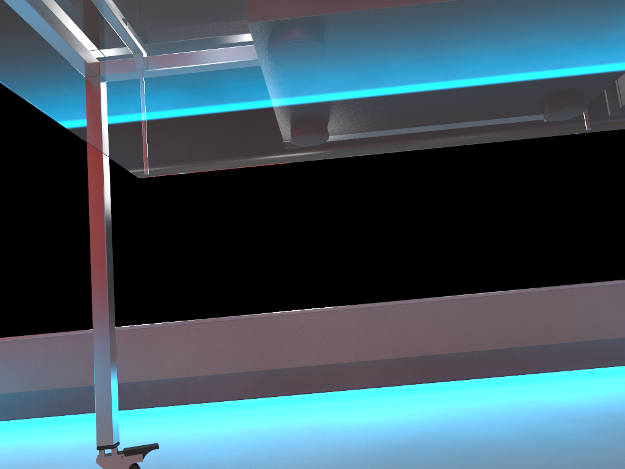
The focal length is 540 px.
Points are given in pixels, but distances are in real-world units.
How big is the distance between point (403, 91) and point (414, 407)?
89cm

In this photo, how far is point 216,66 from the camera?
51 cm

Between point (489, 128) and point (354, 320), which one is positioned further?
point (354, 320)

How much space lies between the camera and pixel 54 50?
46 cm

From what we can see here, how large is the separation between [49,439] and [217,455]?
0.56m

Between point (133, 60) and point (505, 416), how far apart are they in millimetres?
962

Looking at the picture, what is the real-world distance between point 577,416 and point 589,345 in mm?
702

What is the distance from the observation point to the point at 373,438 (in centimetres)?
101

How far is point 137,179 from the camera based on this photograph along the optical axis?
94.7 inches

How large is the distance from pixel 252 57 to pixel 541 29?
0.27m

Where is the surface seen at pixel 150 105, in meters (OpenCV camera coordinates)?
(-0.18, -0.14, 0.59)

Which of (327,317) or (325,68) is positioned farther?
(327,317)

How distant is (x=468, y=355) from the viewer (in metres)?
1.66

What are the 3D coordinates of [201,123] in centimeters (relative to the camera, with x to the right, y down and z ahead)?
(-13, -13, 65)

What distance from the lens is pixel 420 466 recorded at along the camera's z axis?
80 centimetres

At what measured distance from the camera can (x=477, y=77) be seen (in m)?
0.59

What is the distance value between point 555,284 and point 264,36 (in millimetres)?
2119

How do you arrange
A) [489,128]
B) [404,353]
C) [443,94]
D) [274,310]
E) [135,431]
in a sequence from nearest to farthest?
[443,94]
[489,128]
[135,431]
[404,353]
[274,310]

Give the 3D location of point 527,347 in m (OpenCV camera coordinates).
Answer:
(0.66, 0.34, 1.65)

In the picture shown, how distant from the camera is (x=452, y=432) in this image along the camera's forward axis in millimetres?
992

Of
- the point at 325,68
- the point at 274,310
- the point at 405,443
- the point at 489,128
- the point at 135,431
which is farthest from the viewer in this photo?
the point at 274,310

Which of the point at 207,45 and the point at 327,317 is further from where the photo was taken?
the point at 327,317

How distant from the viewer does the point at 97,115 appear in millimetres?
599
